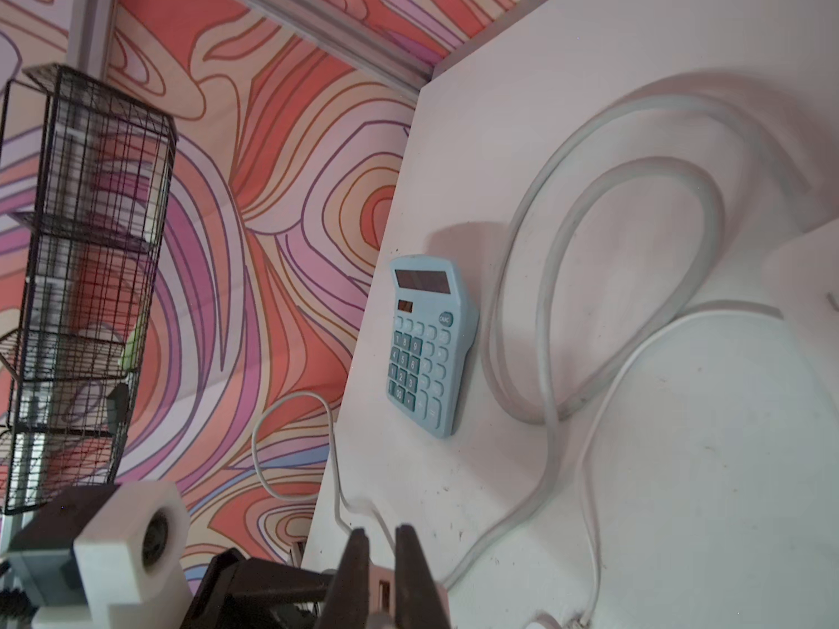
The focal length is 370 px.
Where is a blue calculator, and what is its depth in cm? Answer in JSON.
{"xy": [435, 316], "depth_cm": 33.8}
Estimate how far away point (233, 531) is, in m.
0.623
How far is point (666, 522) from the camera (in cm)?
17.6
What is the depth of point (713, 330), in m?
0.173
